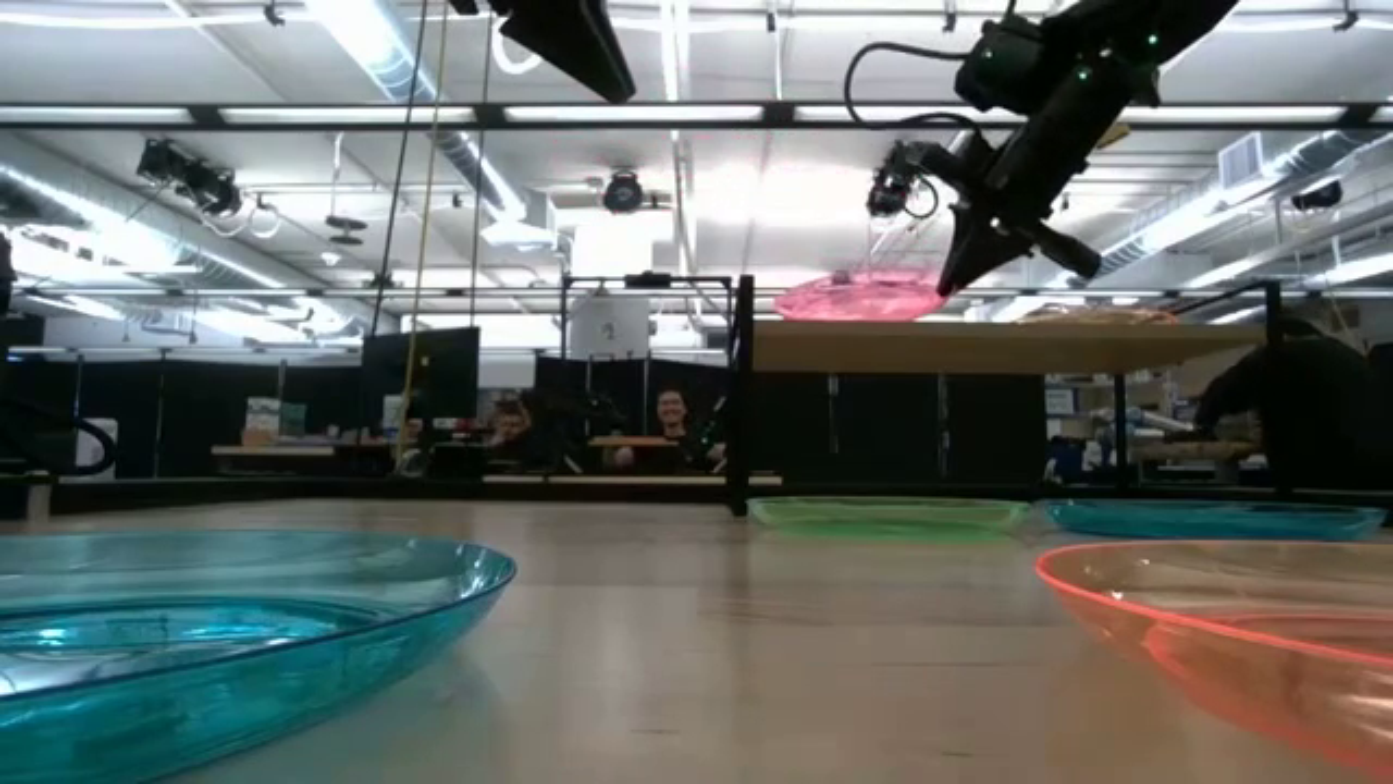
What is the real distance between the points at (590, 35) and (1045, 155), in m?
0.36
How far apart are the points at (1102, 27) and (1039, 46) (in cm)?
4.8
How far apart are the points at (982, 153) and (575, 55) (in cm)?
37.7
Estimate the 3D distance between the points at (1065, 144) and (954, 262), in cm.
11.8
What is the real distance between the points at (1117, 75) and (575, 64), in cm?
40.6
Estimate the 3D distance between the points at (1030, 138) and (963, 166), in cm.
5.9
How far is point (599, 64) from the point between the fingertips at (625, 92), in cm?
3.1
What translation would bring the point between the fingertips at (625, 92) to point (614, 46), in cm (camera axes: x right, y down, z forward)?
-0.7, -3.0, 0.2
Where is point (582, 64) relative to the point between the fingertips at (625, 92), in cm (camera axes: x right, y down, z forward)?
-2.3, -0.5, -2.8
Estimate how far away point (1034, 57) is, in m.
0.57
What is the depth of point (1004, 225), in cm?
60.6
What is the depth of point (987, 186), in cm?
58.5
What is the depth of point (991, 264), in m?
0.60
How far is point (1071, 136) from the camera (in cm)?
55.1
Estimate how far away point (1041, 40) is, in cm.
58.6
